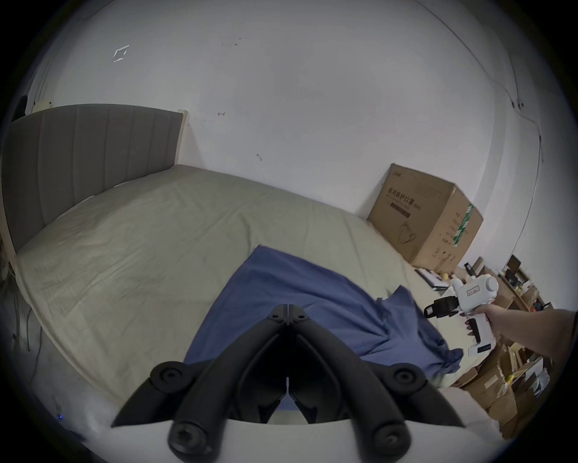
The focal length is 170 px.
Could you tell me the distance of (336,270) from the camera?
0.487m

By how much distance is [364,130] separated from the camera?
982mm

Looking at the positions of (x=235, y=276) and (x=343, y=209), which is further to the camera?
(x=343, y=209)

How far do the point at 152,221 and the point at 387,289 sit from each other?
0.752 m

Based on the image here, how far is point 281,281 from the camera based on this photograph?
0.363m

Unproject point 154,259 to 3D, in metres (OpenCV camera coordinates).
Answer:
(-0.288, 0.057, 0.291)

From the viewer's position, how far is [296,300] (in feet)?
1.081

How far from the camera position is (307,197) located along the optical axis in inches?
47.35

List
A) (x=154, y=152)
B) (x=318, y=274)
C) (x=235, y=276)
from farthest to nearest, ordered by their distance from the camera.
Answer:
(x=154, y=152), (x=318, y=274), (x=235, y=276)

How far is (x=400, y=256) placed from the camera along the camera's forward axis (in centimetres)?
81.5

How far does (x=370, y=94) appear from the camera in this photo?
33.48 inches

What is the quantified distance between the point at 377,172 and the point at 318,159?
47.8 centimetres

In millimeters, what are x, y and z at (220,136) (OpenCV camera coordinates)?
(-455, -632, 956)

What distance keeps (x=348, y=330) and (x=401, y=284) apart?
1.338 ft

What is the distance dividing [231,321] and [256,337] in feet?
0.714

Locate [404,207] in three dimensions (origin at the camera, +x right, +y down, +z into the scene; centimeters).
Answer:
(72.2, -15.3, 90.9)

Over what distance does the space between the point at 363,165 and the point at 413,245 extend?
2.166ft

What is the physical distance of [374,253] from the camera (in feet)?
2.289

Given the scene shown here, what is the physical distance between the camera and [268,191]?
3.236 feet

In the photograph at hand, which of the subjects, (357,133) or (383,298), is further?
(357,133)

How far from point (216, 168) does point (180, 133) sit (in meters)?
0.368

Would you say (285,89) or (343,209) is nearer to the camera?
(285,89)

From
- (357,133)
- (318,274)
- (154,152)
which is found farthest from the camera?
(357,133)
